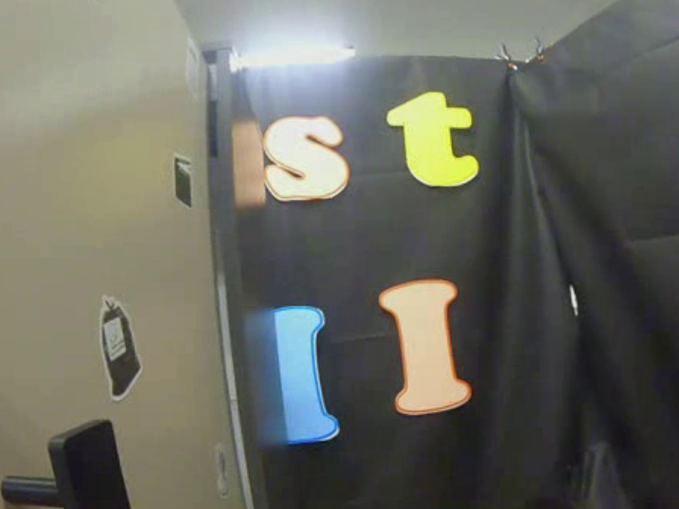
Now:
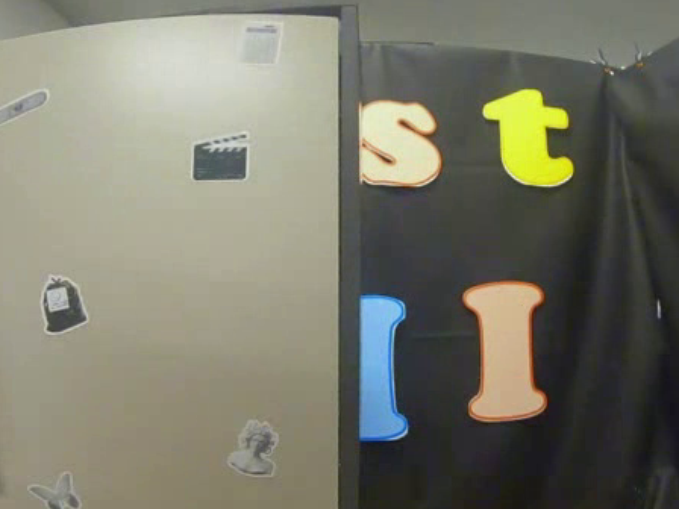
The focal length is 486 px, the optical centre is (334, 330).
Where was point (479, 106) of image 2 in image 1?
[384, 114]
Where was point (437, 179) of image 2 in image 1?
[345, 189]
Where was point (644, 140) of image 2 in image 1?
[546, 131]
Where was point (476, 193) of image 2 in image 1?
[384, 198]
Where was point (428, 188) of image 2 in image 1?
[337, 199]
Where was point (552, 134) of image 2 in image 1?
[456, 133]
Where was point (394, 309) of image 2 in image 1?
[313, 317]
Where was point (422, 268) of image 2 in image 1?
[336, 276]
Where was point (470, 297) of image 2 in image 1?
[386, 299]
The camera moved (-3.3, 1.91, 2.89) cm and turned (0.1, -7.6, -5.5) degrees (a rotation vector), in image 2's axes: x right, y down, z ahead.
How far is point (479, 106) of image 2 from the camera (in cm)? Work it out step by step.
Match in image 1: (384, 114)
Lens distortion: too large to triangulate
Depth by eye ≈ 100.2 cm
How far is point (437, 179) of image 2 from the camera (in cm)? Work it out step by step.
Match in image 1: (345, 189)
Lens distortion: too large to triangulate
Depth by eye ≈ 99.1 cm
